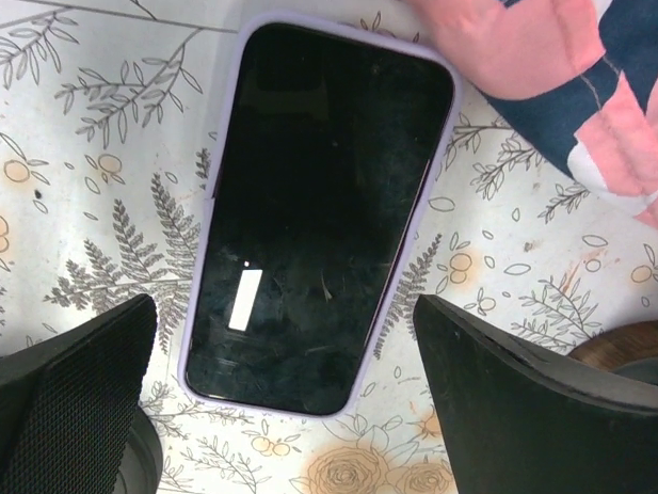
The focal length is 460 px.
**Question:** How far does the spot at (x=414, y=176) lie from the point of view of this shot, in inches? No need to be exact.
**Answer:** roughly 6 in

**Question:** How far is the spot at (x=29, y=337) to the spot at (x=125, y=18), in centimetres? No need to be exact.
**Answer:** roughly 13 cm

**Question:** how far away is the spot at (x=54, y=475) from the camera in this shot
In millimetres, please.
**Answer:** roughly 83 mm

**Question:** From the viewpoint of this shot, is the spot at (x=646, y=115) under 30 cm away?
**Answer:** yes

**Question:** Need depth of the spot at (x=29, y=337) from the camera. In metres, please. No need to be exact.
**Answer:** roughly 0.18 m

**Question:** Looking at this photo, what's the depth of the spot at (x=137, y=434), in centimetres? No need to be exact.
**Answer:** roughly 19 cm

